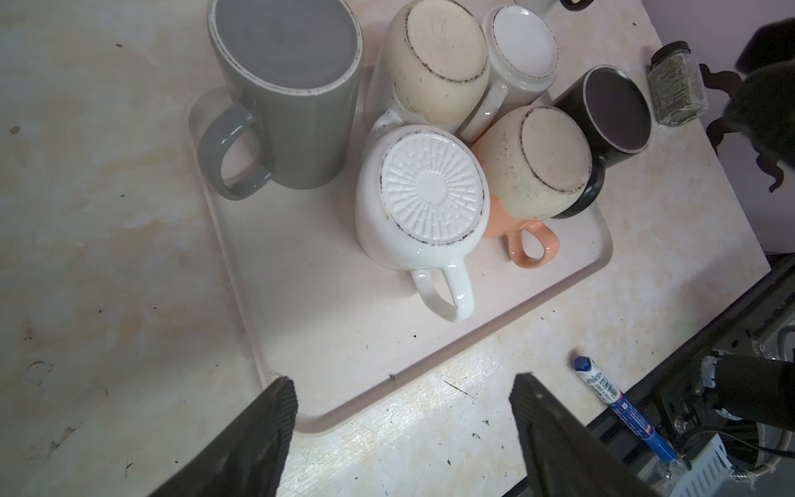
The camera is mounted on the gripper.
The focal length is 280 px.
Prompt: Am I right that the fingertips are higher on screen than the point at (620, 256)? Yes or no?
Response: No.

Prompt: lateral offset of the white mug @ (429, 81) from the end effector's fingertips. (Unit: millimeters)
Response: right by 22

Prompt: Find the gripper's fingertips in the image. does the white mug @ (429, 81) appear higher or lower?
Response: Higher.

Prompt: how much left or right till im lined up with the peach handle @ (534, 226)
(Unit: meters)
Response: right by 0.120

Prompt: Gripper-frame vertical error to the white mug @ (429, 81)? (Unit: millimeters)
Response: up by 91

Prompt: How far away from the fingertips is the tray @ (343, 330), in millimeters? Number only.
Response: 144

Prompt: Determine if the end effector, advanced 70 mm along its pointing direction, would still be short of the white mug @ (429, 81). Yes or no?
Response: Yes.

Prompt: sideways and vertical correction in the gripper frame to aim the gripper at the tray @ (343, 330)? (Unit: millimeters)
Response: left by 46, down by 79

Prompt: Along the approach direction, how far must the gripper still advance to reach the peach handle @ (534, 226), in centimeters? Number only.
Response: 16.0

